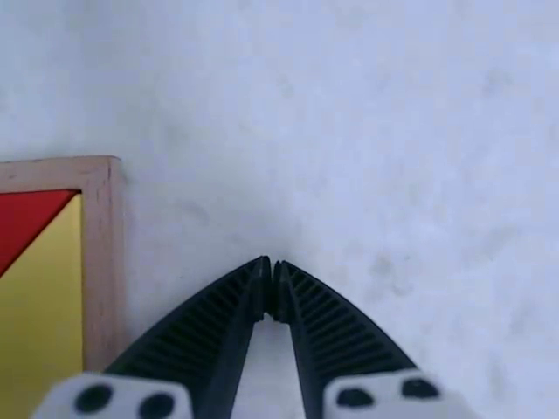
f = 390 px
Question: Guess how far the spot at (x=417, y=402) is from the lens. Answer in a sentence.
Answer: Looking through the camera, the spot at (x=417, y=402) is about 7.5 centimetres away.

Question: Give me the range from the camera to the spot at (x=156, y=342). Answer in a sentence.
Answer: The spot at (x=156, y=342) sits 9.1 centimetres from the camera.

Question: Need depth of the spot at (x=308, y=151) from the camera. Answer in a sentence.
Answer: The spot at (x=308, y=151) sits 12.6 centimetres from the camera.

